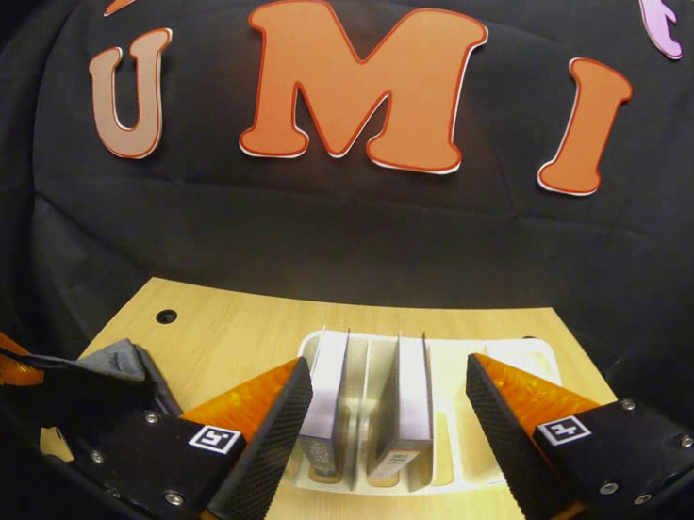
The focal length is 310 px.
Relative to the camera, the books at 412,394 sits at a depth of 24.8 cm.
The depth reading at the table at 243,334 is 59.1 cm.
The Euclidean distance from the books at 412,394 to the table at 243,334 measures 44.0 cm.
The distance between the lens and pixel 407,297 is 65.3 cm.
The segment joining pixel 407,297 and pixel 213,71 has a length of 62.6 cm.
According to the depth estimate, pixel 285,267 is 62.4 cm from the camera.
